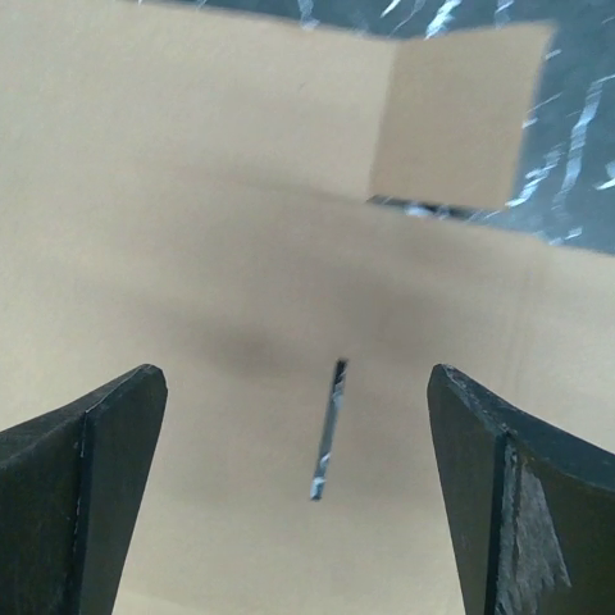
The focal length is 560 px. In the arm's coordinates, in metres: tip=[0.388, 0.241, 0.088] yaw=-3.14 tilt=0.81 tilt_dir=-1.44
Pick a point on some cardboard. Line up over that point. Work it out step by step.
Cardboard: pixel (81, 172)
Going straight down, the gripper lands at: (322, 345)
Error right in the image: about -0.097 m
Error up in the image: about 0.069 m
Image right, in the arm's axes = (cos(yaw), sin(yaw)) = (cos(-3.14), sin(-3.14)) = (-1.000, -0.002)
Image up, in the arm's axes = (-sin(yaw), cos(yaw)) = (0.002, -1.000)
Move = error right * image right + error up * image up = -0.097 * (-1.000, -0.002) + 0.069 * (0.002, -1.000) = (0.097, -0.069) m
Goal = tip + move = (0.388, 0.241) + (0.097, -0.069) = (0.485, 0.172) m
Length of the move = sqrt(0.097^2 + (-0.069)^2) = 0.119 m
Lined up before the move (within 0.02 m)? 0.119 >= 0.02, so no
